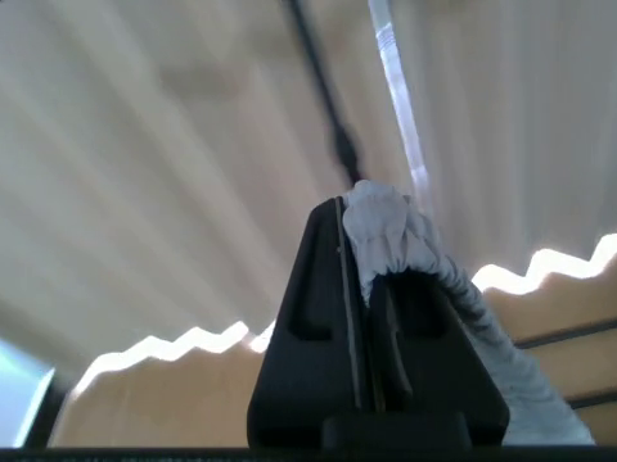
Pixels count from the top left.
1. which is nearer, the spot at pixel (127, 359) or the spot at pixel (342, 139)
Format: JSON
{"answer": "spot at pixel (342, 139)"}
2. which is nearer, the spot at pixel (72, 208) or the spot at pixel (149, 402)
Format: JSON
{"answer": "spot at pixel (72, 208)"}
3. which is nearer, the spot at pixel (125, 367) or the spot at pixel (41, 285)
Format: JSON
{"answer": "spot at pixel (41, 285)"}
4. Can you tell how far the spot at pixel (169, 349) is from the camera in feet? Format: JSON
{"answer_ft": 4.7}
5. Distance, the spot at pixel (127, 359) to the spot at pixel (342, 139) in feet? Format: JSON
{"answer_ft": 4.3}
6. What's the distance between the spot at pixel (169, 349) and the spot at pixel (72, 208) in feet? Format: JSON
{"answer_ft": 2.2}
